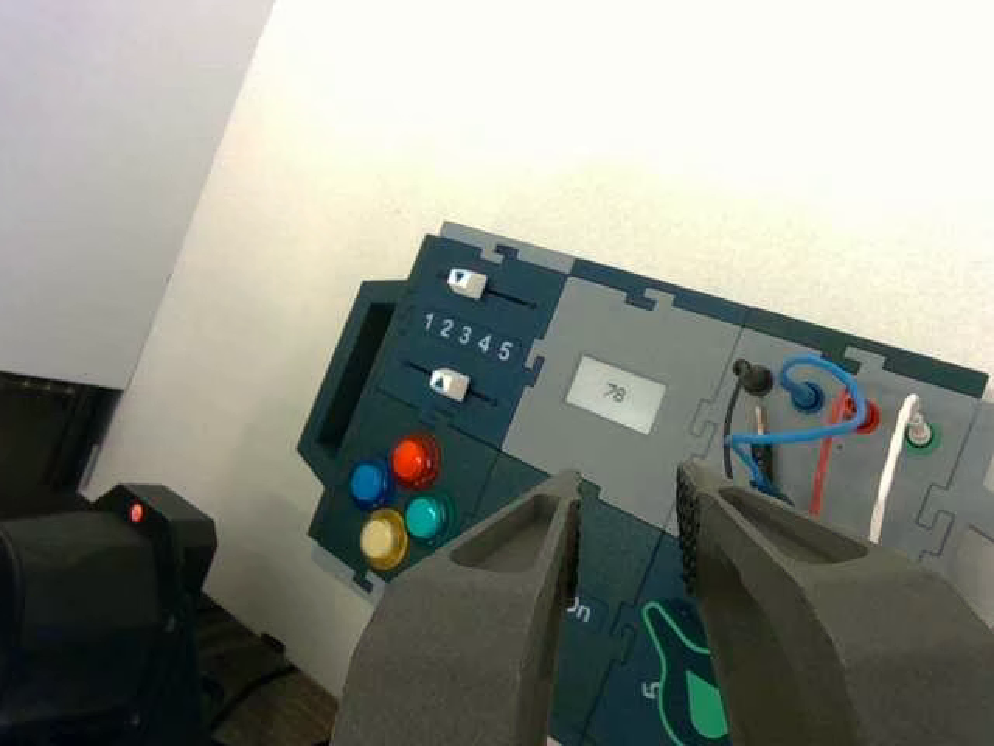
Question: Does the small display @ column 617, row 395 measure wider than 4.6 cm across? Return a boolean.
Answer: false

